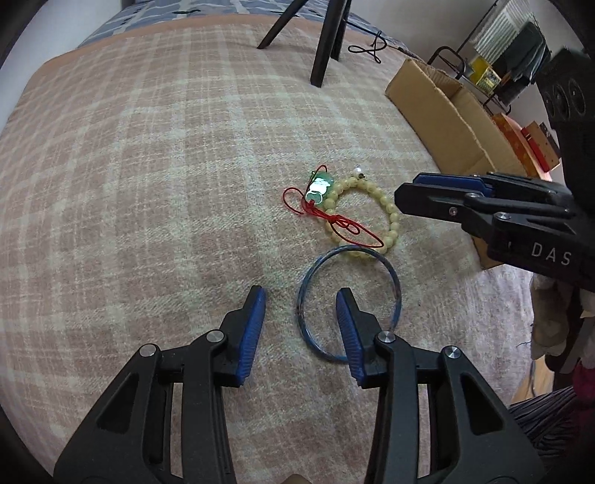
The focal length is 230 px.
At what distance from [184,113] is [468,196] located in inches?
8.00

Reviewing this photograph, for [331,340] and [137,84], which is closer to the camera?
[331,340]

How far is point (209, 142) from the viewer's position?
146 millimetres

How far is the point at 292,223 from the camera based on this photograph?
0.14m

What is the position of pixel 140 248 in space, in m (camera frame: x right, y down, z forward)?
(-0.090, 0.008, 0.107)

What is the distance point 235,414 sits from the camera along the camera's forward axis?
0.299 ft

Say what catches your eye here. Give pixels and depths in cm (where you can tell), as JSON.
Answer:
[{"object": "blue bangle", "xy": [300, 308]}, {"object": "cardboard box", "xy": [446, 112], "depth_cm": 17.1}, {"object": "yellow bead bracelet", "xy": [392, 214]}, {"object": "plaid blanket", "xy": [149, 168], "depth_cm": 12.6}, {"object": "green pendant", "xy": [319, 187], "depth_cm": 15.1}]

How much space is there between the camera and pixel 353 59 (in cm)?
28.2

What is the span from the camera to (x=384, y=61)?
1.058ft

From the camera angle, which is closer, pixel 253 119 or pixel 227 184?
pixel 227 184

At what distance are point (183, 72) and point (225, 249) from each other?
0.20 meters

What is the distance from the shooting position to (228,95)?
0.17 metres

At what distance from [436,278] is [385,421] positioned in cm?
14.3

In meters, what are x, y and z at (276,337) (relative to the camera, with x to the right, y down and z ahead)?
(-0.012, 0.054, 0.113)

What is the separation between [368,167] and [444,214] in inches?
3.44

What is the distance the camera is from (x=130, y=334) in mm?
90

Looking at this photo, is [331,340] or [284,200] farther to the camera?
[284,200]

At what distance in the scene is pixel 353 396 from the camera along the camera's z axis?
0.11 m
